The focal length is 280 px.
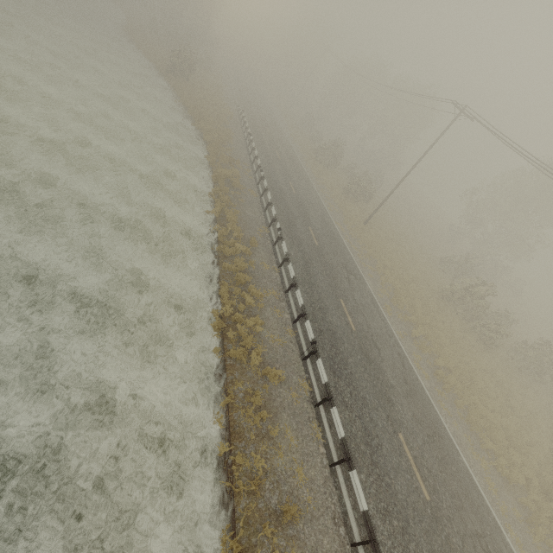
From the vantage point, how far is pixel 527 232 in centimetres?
3098

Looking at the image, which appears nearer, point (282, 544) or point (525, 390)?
point (282, 544)

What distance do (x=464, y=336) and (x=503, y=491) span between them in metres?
11.3

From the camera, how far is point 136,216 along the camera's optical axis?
14.8 meters

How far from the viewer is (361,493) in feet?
28.3

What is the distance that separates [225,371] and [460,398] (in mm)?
13904

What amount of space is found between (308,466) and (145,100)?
31473 millimetres

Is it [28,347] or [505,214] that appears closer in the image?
[28,347]

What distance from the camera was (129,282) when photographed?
11.7 metres

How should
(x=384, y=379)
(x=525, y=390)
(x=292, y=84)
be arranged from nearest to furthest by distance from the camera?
(x=384, y=379)
(x=525, y=390)
(x=292, y=84)

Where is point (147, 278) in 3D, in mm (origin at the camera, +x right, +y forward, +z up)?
(-5734, 12273, -96)

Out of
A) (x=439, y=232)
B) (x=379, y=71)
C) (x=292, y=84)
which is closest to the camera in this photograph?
(x=439, y=232)

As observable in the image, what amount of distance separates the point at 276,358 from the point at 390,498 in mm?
6216

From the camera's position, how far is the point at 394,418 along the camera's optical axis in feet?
39.9

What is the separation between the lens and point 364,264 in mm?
22156

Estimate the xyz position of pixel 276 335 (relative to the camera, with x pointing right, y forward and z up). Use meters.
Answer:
(0.02, 12.72, -2.72)

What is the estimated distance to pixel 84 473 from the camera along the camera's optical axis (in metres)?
7.18

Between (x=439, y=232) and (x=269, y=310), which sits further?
(x=439, y=232)

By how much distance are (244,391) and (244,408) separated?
58 centimetres

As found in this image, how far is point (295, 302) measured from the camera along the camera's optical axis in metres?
14.7
